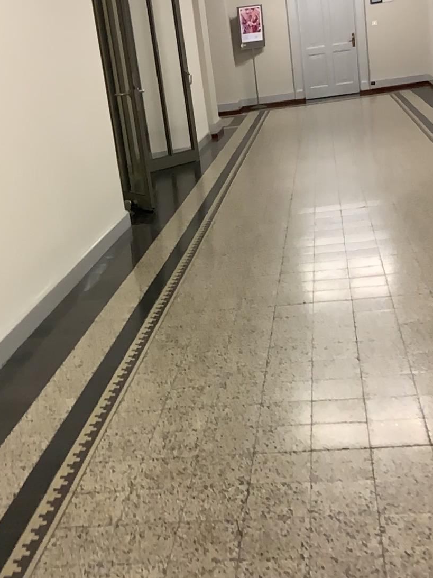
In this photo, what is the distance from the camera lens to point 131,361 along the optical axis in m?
4.01

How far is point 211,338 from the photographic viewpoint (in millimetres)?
4153

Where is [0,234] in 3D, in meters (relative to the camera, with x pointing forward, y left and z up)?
(4.29, 1.11, 0.28)

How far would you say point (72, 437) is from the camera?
3.31 m

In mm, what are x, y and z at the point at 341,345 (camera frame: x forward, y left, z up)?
(3848, -567, -256)

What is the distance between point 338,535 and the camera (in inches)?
96.5

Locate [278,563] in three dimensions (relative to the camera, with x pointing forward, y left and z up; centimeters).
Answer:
(236, -17, -76)

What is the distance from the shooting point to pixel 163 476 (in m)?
2.92

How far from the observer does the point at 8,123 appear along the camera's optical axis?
452 cm

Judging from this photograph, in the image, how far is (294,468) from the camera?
2849 mm

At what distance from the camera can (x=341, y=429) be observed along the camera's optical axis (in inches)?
121

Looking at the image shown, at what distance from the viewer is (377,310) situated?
13.9ft
